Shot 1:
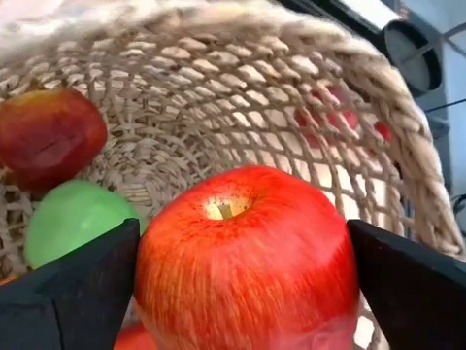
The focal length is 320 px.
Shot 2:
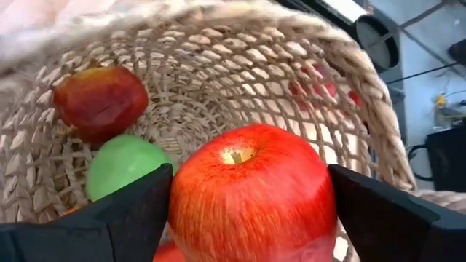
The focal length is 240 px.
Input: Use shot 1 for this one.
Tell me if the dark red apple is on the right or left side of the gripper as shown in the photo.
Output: left
